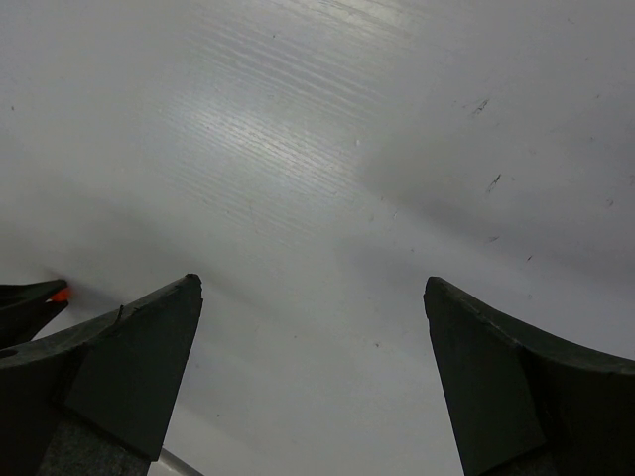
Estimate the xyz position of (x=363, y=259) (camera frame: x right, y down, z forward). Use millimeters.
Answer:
(22, 14, 230)

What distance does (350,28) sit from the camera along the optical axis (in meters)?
0.187

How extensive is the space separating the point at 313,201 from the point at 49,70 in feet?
0.687

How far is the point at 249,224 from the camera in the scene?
25.1 centimetres

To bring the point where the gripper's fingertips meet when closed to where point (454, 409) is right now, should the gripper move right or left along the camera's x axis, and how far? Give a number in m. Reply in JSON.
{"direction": "right", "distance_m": 0.044}

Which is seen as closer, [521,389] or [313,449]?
[521,389]

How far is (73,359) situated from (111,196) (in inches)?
9.64

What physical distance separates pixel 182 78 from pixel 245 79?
0.044m

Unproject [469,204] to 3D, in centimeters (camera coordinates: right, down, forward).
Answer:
(7.3, -1.6, 19.7)

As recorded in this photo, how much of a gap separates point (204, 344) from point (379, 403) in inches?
5.63

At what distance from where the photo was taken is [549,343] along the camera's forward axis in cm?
8.3

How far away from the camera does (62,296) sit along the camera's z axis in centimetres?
35.4

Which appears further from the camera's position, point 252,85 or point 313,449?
point 313,449

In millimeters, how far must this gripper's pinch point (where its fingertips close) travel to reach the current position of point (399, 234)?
84

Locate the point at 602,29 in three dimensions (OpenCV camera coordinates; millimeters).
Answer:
(110, -82, 153)

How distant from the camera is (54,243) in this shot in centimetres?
33.4

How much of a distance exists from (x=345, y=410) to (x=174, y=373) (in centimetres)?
18.6

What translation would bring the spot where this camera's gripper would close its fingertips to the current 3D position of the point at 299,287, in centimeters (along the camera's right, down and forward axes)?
(-1.2, 1.5, 10.6)

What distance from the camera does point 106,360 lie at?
86mm

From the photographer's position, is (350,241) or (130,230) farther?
(130,230)

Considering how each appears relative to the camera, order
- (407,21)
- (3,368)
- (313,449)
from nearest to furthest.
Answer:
1. (3,368)
2. (407,21)
3. (313,449)

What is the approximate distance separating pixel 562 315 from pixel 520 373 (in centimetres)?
15.1

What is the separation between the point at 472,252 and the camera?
8.06 inches

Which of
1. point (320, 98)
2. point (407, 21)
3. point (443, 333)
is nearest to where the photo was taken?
point (443, 333)

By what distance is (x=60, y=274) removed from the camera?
0.347m

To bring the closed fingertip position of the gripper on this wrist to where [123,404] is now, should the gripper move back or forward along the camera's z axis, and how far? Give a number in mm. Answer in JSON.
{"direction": "back", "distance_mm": 55}

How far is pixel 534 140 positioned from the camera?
0.176m
